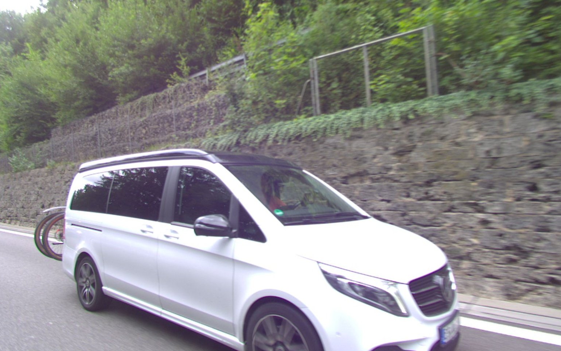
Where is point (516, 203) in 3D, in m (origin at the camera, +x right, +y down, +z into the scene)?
(3.13, 0.38, 5.03)

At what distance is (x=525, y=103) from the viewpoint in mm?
5323

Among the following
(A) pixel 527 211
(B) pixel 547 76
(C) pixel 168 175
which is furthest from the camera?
(B) pixel 547 76

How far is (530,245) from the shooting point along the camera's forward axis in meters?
4.76

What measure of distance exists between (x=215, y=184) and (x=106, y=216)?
1.53m

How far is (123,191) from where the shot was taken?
4.12 m

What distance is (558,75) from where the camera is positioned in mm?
5193

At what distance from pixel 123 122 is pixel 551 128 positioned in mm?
14737

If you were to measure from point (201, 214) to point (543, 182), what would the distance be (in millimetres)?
4453

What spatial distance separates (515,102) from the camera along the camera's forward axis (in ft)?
17.8

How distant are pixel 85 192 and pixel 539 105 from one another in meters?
6.18

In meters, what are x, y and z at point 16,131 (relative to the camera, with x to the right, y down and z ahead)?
(-17.58, -2.81, 23.34)

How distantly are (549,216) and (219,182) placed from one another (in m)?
4.32

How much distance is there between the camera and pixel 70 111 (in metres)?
20.2

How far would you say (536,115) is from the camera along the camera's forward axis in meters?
5.24

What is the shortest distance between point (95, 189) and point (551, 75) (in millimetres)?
6346

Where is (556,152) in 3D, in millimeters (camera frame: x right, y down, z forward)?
(3559, -278, 4941)

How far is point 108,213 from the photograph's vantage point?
396 centimetres

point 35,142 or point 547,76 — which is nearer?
point 547,76

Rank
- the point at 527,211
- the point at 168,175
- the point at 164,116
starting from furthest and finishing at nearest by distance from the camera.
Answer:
the point at 164,116, the point at 527,211, the point at 168,175

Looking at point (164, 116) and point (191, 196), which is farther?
point (164, 116)

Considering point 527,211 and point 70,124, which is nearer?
point 527,211

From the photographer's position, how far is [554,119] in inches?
199
